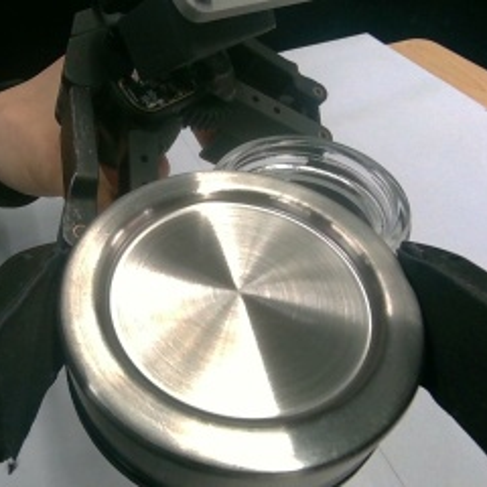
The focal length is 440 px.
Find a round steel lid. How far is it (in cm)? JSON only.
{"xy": [242, 317], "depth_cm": 7.9}
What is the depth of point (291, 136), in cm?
16.6
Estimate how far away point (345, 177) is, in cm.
16.2
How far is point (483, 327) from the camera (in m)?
0.071
